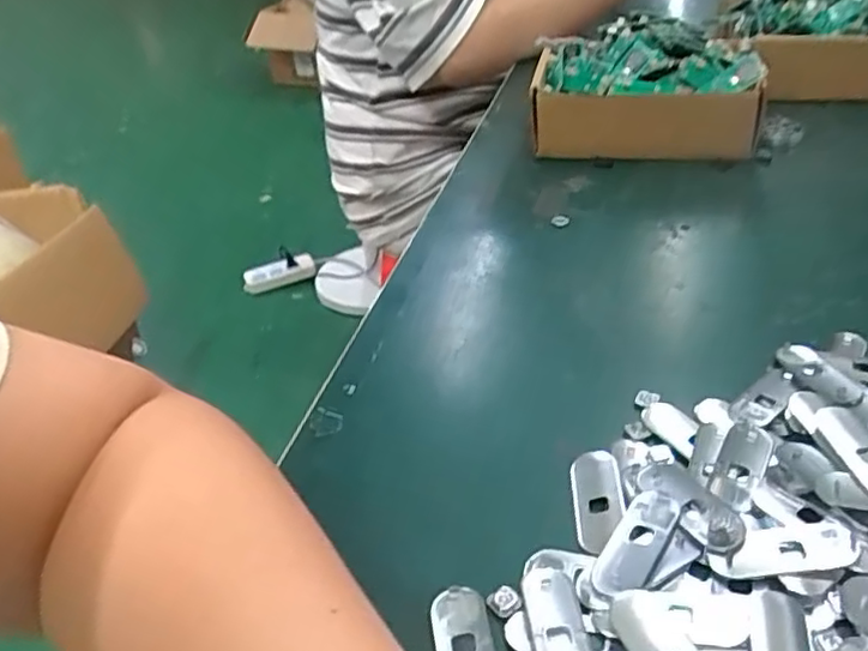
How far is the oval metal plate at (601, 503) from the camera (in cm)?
29.3
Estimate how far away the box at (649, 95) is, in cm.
60.5
